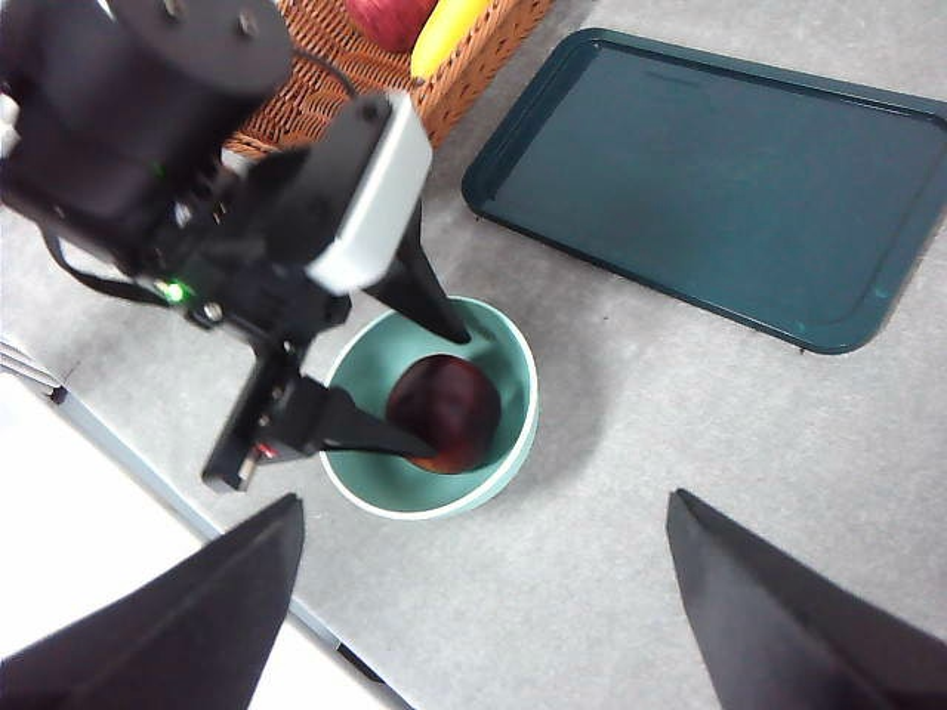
The camera sees the bowl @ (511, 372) at a depth of fourteen inches.
The lateral correction needed for the bowl is to the right.
To grasp the plum, the jaws have to slide left.
